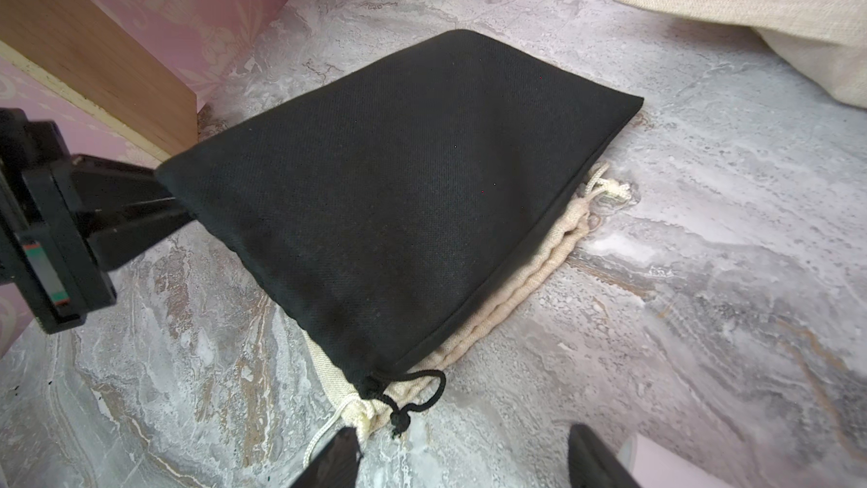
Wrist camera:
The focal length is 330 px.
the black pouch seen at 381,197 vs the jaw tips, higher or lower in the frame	higher
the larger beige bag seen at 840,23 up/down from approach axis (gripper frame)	up 113 millimeters
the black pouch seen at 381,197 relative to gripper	left 45 millimeters; up 35 millimeters; forward 117 millimeters
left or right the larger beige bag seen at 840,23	right
